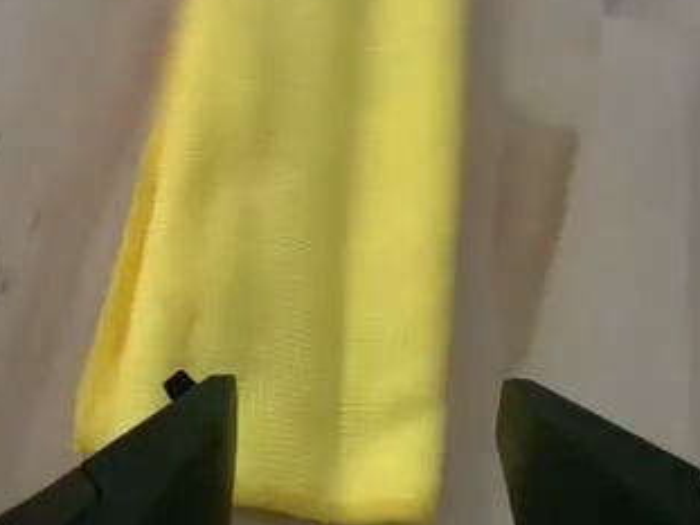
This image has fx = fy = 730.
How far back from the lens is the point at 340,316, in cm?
20.5
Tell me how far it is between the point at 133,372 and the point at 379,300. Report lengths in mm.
71
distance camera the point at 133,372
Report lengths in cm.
17.9
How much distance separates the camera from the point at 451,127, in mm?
241
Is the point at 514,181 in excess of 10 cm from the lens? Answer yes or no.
Yes.
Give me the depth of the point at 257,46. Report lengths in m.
0.225
